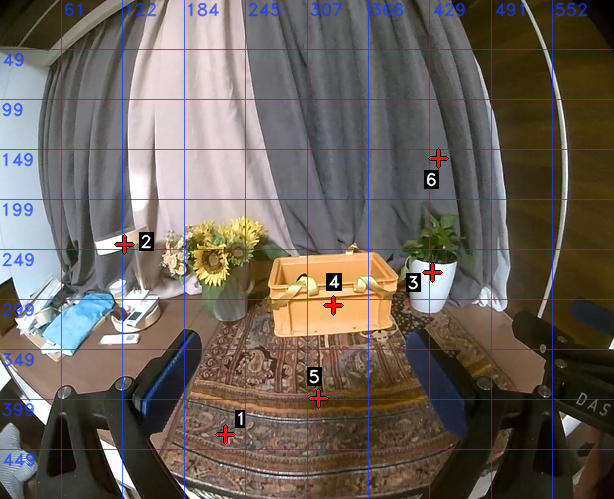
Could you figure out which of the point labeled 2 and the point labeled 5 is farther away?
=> point labeled 2
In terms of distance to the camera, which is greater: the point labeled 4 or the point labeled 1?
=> point labeled 4
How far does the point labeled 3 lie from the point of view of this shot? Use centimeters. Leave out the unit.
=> 58.5
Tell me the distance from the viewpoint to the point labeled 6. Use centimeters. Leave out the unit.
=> 58.5
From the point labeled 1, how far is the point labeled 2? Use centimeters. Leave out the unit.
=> 52.3
